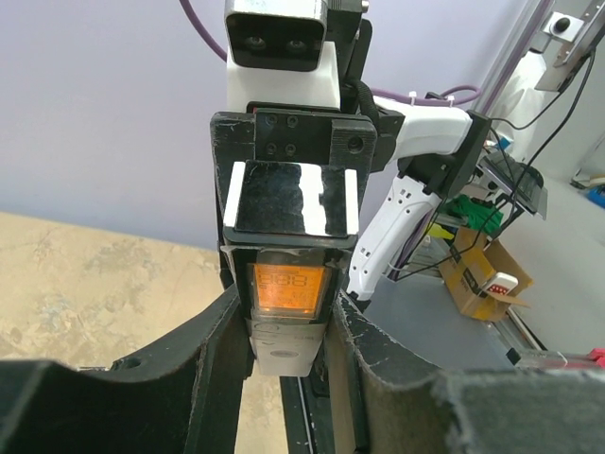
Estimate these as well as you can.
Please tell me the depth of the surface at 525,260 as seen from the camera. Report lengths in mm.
That's 2662mm.
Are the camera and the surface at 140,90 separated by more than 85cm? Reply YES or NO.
NO.
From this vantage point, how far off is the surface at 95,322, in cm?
I'd say 54.9cm.
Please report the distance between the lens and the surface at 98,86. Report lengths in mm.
Its depth is about 633mm.
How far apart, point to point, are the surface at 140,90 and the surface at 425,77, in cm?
roughly 53.0cm
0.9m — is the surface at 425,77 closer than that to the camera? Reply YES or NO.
YES.
